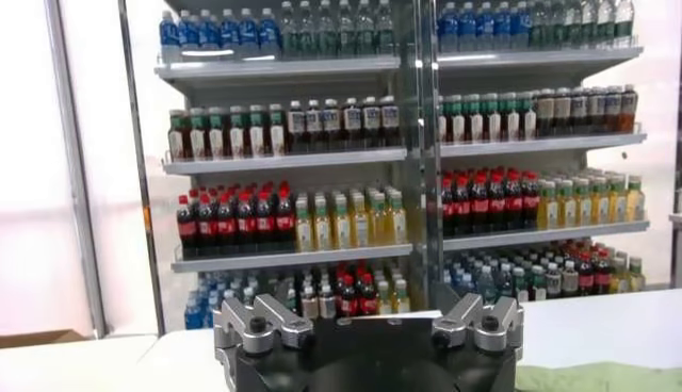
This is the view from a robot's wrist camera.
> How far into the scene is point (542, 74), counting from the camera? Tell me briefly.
Point (542, 74) appears at a camera distance of 1610 millimeters.
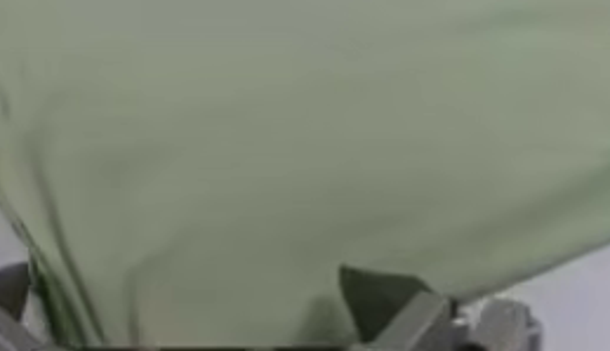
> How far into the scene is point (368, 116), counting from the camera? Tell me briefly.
Point (368, 116) appears at a camera distance of 325 millimeters.
